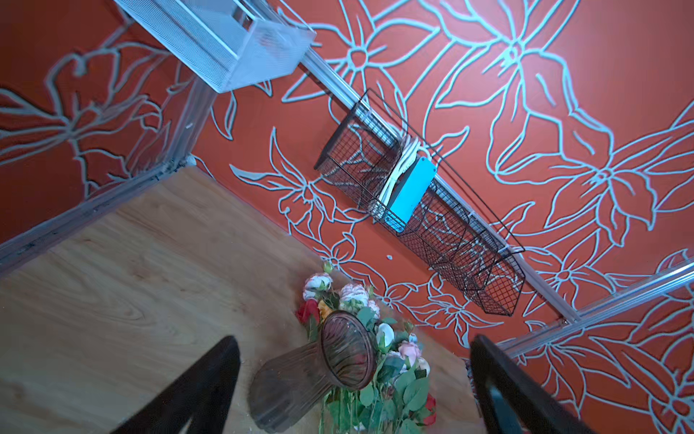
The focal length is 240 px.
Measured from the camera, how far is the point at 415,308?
853 millimetres

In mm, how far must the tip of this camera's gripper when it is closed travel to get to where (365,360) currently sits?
308

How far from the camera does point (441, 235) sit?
0.695m

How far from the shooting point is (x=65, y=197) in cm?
41.3

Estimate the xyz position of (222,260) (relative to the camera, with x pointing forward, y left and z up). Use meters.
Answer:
(0.528, 0.283, -0.106)

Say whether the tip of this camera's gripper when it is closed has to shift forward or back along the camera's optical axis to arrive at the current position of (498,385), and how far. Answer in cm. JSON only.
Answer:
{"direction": "back", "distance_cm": 1.8}

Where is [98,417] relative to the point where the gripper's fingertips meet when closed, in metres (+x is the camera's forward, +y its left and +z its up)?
(0.204, 0.311, -0.189)

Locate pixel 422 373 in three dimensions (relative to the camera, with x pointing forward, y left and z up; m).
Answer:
(0.594, -0.169, -0.377)

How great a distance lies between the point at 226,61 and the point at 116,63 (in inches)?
8.84

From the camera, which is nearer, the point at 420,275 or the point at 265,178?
the point at 265,178

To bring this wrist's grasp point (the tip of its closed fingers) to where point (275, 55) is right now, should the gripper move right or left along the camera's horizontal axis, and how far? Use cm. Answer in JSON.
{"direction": "left", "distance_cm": 10.4}

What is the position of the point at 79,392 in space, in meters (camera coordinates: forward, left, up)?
(0.301, 0.338, -0.213)

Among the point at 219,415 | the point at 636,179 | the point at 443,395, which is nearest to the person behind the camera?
the point at 219,415

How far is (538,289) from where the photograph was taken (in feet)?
2.405

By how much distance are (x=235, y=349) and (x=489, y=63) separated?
60.0 cm

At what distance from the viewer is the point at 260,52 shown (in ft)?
0.927

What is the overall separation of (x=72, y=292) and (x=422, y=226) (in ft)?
2.266

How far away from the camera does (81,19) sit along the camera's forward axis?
0.269 metres

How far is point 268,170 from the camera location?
0.651 meters

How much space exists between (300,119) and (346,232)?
322mm

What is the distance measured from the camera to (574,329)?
0.777 metres

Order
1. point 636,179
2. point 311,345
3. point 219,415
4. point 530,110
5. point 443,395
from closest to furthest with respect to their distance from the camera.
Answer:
point 219,415 → point 311,345 → point 530,110 → point 636,179 → point 443,395

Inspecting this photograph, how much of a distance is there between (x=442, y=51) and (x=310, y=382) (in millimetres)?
590

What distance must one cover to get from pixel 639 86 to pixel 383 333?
0.712m

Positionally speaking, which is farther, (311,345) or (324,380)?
(311,345)

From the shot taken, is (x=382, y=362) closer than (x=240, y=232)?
Yes

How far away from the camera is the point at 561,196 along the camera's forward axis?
60.4 cm
